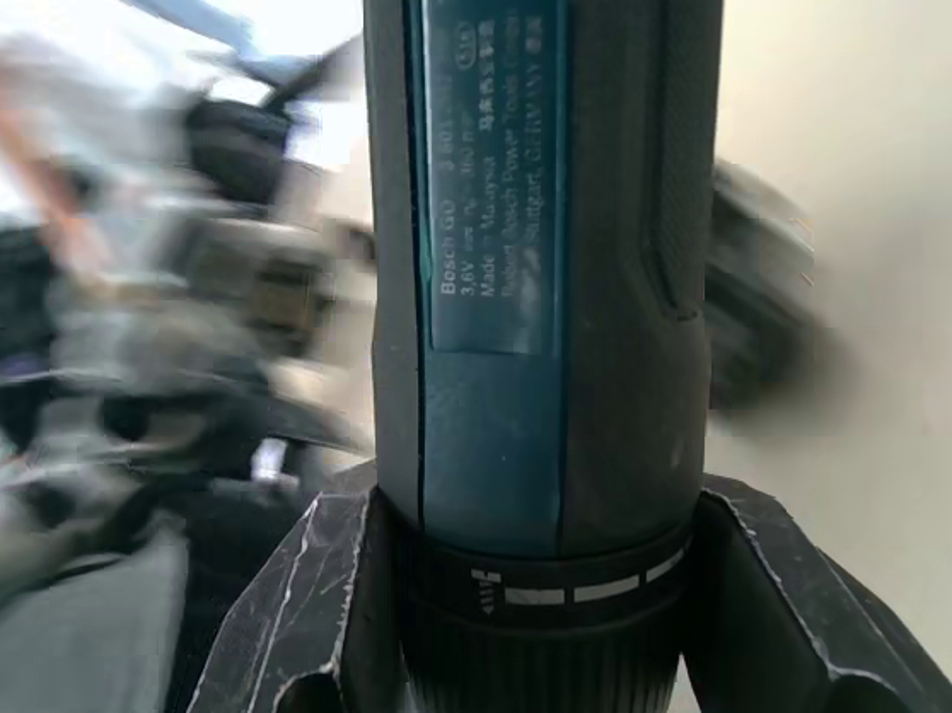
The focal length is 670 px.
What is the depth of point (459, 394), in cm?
6.4
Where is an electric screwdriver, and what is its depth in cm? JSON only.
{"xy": [541, 127], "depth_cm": 5.7}
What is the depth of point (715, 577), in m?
0.07
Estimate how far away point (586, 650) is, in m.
0.07
